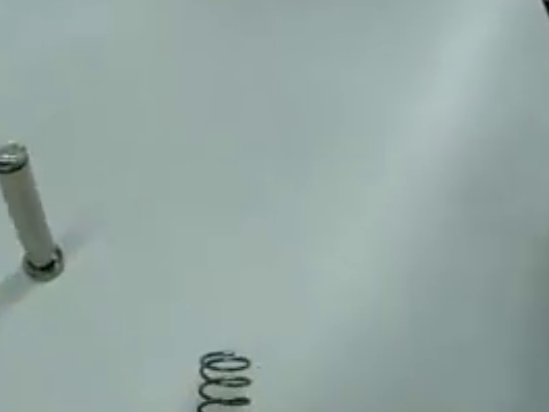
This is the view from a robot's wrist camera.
[request] The spring at 222,398 — depth?
(A) 71 mm
(B) 132 mm
(C) 248 mm
[reply] (B)
[request] Is the camera more than 400 mm away from the point at 233,189?
(A) Yes
(B) No
[reply] (B)
[request] Please give distance of the spring at 222,398 from the point at 489,379.
(A) 28 mm
(B) 44 mm
(C) 69 mm
(D) 109 mm
[reply] (D)
[request] Need the closer of the point at 226,160 and the bare pin at 23,212 to the camera.
(A) the bare pin at 23,212
(B) the point at 226,160
[reply] (A)
